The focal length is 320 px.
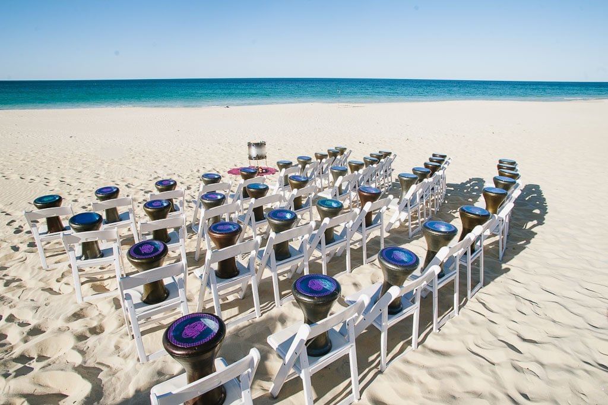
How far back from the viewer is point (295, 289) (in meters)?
1.98

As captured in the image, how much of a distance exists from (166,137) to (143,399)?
1155 centimetres

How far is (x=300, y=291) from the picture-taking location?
1941mm

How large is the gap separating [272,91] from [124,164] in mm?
37763

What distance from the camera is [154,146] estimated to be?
10477 millimetres

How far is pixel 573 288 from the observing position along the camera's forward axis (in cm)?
314

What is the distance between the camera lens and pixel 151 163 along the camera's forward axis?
8.31 metres

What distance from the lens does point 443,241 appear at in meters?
2.81

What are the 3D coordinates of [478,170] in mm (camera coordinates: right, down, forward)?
(4204, -759, 7656)

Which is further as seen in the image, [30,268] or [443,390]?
[30,268]

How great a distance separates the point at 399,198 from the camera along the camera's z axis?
18.5ft

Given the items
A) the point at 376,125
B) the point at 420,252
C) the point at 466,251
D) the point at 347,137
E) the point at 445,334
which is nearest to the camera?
the point at 445,334

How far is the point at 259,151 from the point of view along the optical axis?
21.2 feet

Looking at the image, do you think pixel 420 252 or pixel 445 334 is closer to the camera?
pixel 445 334

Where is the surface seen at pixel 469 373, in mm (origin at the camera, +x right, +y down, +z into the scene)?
(1146, 1185, 2199)

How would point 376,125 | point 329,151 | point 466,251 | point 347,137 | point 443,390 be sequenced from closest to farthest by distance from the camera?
point 443,390 < point 466,251 < point 329,151 < point 347,137 < point 376,125

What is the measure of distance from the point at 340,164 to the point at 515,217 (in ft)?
10.7

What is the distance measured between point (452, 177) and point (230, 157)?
591cm

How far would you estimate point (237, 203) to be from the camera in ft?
12.2

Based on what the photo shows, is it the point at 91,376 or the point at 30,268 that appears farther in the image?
the point at 30,268

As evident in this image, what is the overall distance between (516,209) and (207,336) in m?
5.47

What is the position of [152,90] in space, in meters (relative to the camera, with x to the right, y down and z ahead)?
(-22.26, -16.53, 46.75)

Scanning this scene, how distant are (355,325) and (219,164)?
7.02 m
